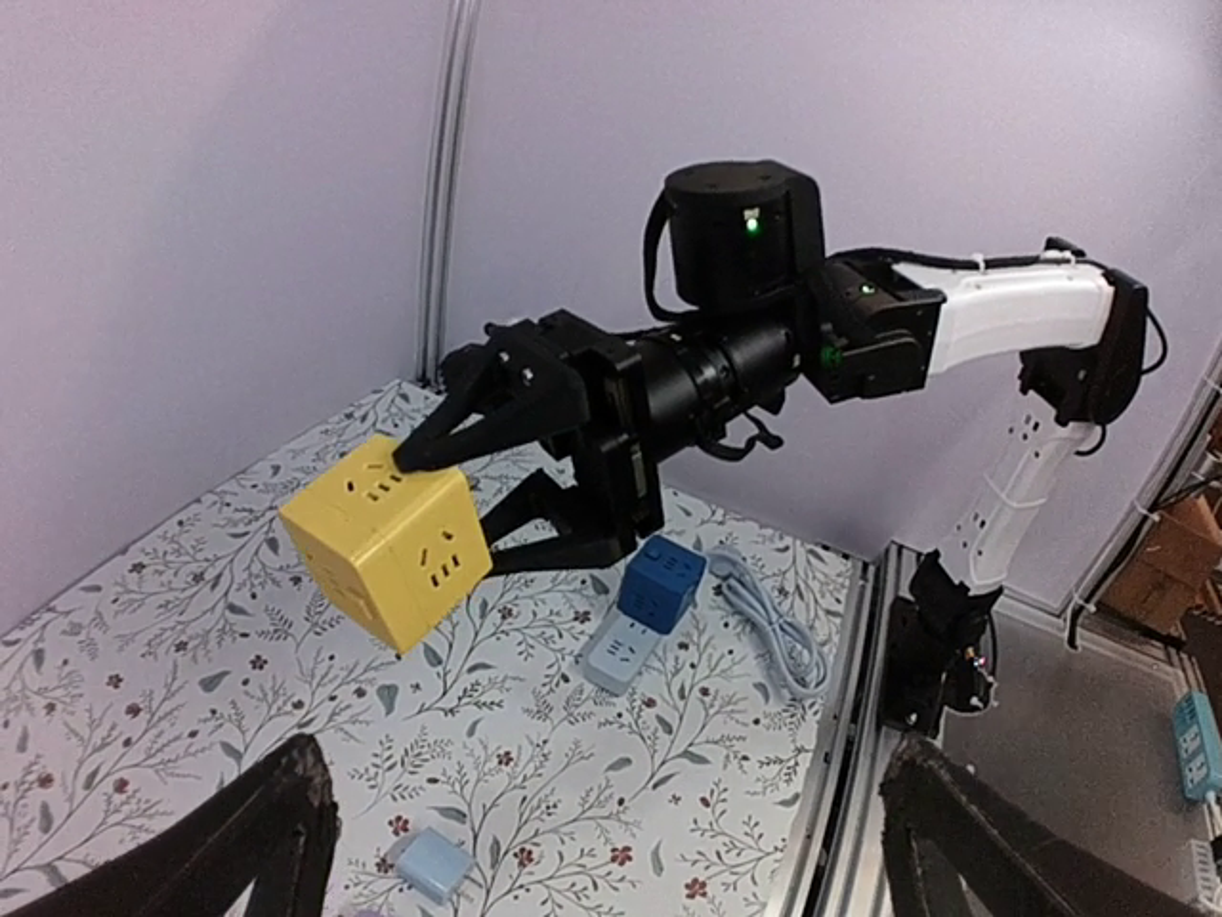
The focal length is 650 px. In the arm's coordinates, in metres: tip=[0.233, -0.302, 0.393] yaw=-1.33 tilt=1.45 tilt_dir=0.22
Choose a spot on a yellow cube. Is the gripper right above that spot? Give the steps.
Yellow cube: pixel (392, 545)
Going straight down, the gripper lands: below the picture
Gap right in the picture: about -0.066 m
Gap up in the picture: about 0.123 m
Picture right, in the arm's axes = (cos(yaw), sin(yaw)) = (cos(-1.33), sin(-1.33)) = (0.238, -0.971)
Picture up, in the arm's axes = (-sin(yaw), cos(yaw)) = (0.971, 0.238)
Move = gap right * picture right + gap up * picture up = -0.066 * (0.238, -0.971) + 0.123 * (0.971, 0.238) = (0.104, 0.093) m
Target = tip + move = (0.233, -0.302) + (0.104, 0.093) = (0.337, -0.209) m
Length of the move = sqrt(0.104^2 + 0.093^2) = 0.140 m
Lined up (within 0.02 m)? 0.140 >= 0.02, so no
